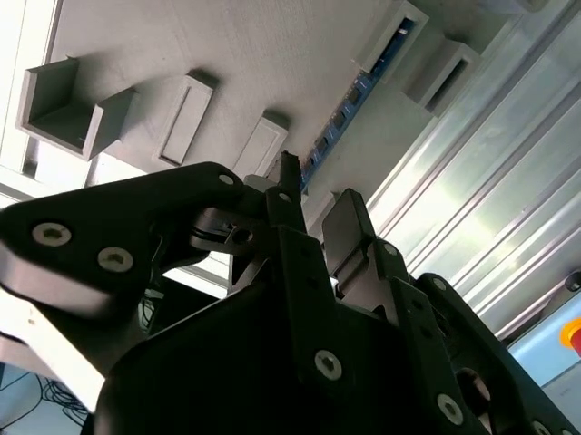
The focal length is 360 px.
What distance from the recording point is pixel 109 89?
208 mm

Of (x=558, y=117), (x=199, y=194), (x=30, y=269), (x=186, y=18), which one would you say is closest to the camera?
(x=30, y=269)

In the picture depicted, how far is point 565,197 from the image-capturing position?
0.250 meters

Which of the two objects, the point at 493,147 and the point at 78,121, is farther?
the point at 493,147

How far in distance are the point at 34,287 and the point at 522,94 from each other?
254 mm

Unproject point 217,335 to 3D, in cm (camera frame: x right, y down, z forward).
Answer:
(-1.4, 2.3, 6.9)

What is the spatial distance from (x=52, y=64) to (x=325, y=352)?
0.661 ft

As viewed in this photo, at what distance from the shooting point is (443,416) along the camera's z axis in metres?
0.065

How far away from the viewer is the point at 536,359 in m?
0.289

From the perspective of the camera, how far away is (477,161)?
23.6 cm

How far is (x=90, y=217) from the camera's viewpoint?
0.077 metres

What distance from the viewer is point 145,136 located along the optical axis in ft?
0.730

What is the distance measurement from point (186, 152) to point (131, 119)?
38 millimetres

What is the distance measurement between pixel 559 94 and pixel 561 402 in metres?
0.278

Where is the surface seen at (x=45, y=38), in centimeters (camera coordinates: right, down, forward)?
(-13.6, -9.8, 19.9)

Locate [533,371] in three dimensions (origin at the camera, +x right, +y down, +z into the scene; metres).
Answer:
(0.203, 0.131, 0.296)

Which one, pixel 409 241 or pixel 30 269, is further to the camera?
pixel 409 241

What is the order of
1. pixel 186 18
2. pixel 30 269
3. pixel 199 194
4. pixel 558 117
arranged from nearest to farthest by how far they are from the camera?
1. pixel 30 269
2. pixel 199 194
3. pixel 186 18
4. pixel 558 117

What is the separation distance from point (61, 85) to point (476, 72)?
23.5 centimetres

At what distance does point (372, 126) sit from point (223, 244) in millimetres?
144

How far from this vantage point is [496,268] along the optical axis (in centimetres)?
28.3

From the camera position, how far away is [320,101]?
0.692ft

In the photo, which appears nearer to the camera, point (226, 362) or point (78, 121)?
point (226, 362)
